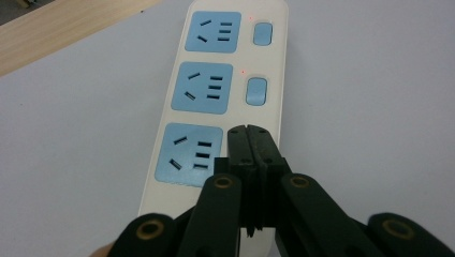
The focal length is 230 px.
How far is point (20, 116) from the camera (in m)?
0.186
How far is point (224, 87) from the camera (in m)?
0.140
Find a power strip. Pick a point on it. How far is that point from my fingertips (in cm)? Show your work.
Where the fingertips would meet: at (248, 141), depth: about 11.2 cm
Power strip: at (215, 101), depth: about 13.8 cm
Forward = object depth - fingertip depth = 13.8 - 11.2 = 2.6 cm
Right of the fingertips: about -1.7 cm
Down from the fingertips: about -2.3 cm
Distance = sqrt(forward^2 + right^2 + down^2) = sqrt(2.6^2 + (-1.7)^2 + (-2.3)^2) = 3.9 cm
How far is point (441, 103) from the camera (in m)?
0.153
